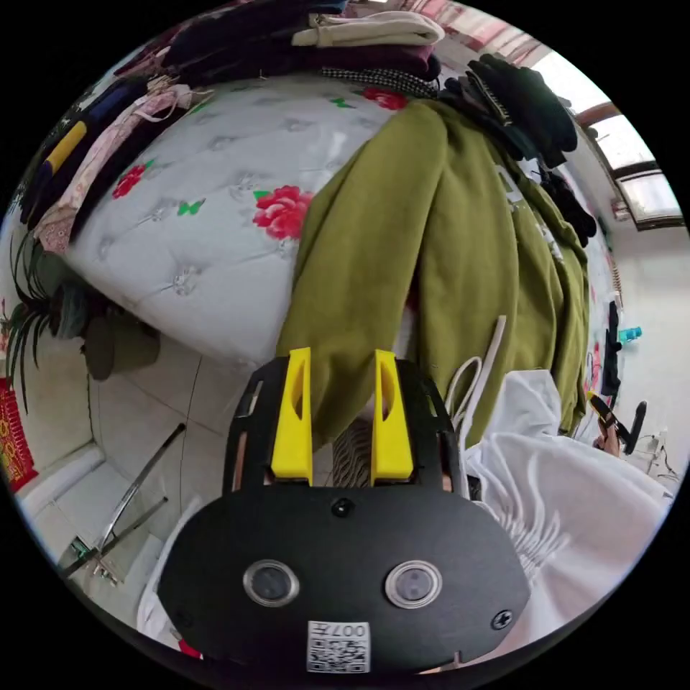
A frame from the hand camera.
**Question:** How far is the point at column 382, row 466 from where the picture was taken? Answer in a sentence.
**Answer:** The camera is separated from the point at column 382, row 466 by 2.4 inches.

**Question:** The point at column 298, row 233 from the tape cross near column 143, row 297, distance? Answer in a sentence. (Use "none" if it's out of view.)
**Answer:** none

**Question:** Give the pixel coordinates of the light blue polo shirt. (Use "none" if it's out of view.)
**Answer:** none

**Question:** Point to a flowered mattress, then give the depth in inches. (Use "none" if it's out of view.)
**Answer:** column 208, row 238, 6.3 inches

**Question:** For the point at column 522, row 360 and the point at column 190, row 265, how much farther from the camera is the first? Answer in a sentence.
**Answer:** Along the optical axis, the point at column 522, row 360 is offset behind the point at column 190, row 265 by 2.7 inches.

